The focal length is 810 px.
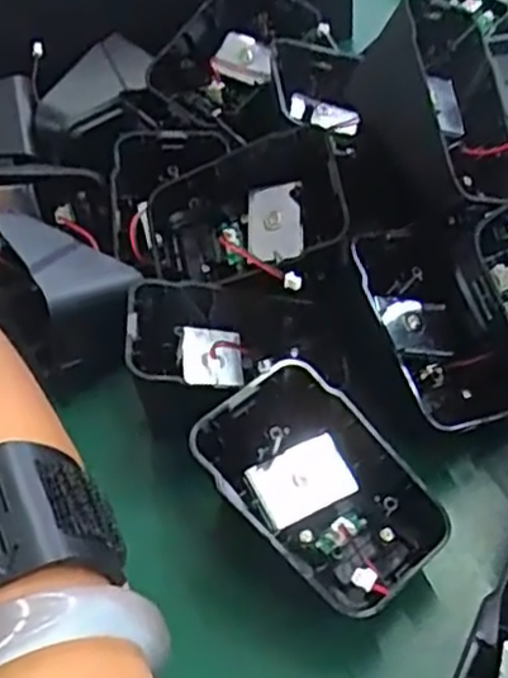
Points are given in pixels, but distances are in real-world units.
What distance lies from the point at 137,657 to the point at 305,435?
8.4 cm

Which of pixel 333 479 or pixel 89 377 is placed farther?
pixel 89 377

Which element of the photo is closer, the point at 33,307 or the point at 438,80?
the point at 438,80

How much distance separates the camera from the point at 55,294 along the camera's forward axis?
0.883ft

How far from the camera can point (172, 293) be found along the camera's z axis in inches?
10.54

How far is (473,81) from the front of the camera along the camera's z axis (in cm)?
28.5

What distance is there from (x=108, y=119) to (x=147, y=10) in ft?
0.315

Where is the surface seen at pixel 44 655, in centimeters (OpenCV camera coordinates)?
(-4.2, 6.4, 16.1)

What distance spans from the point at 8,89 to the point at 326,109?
0.135 metres

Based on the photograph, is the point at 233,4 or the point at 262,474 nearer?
the point at 262,474

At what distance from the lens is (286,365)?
0.763 ft

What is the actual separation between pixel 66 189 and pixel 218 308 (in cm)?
8.7

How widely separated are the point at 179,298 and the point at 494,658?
0.481 ft

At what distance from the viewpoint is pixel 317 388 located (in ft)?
0.765

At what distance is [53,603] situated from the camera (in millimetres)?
165

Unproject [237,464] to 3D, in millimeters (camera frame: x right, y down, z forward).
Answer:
(-5, 36, 230)

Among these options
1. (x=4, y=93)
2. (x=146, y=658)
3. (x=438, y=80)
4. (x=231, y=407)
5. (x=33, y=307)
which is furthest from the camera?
(x=4, y=93)

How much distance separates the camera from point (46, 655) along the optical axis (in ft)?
0.529

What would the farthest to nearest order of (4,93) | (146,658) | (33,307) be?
(4,93), (33,307), (146,658)

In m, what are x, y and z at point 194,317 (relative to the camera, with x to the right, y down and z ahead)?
(-0.019, -0.007, 0.271)

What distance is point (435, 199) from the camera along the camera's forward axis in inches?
10.21

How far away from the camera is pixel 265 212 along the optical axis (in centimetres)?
28.7
